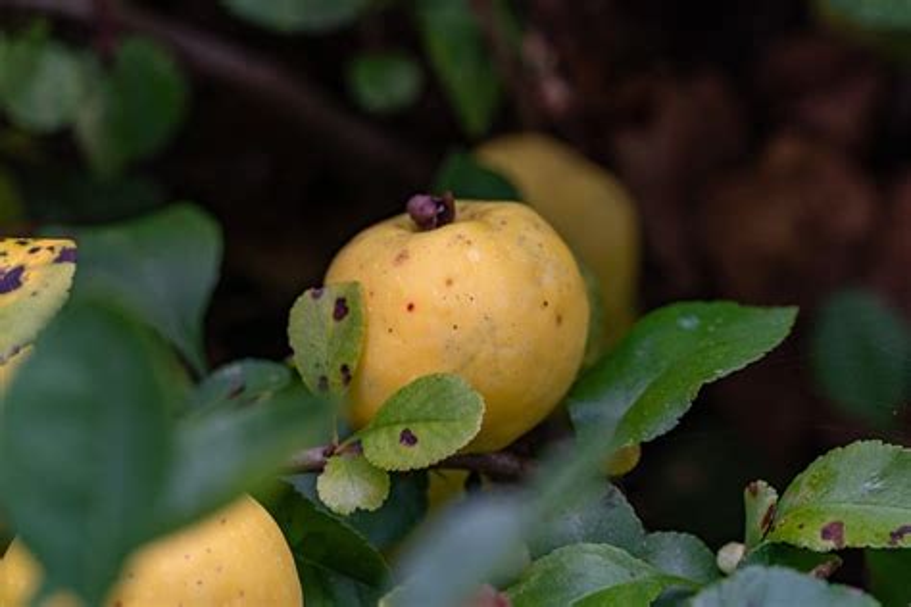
Say the depth of the green leaf at pixel (671,365). I need it in cm. Number only.
42.3
What depth does the camera see the small oval leaf at pixel (423,423) at? I need it in cm. Number only.
39.2
the point at (118,402) vs the partially visible quince fruit at pixel (469,312), which is further away
partially visible quince fruit at pixel (469,312)
Work out how far the leaf with brown spot at pixel (327,337) is from the camera's viewpoint. I need it in cm. Number only.
41.0
How far is it from the green leaf at pixel (671,365) over to the partially visible quince fruit at pixel (469,312)? I need it in cm. Number only.
4.1
depth of the thin twig at pixel (456,461)
I need it in cm. Number only.
41.5
Between the thin twig at pixel (456,461) and the leaf with brown spot at pixel (327,337), how far is it? I need it in cm. Number only.
2.9
At what distance from the camera does the point at (439,218) appear? I need it in cm. Number only.
41.8
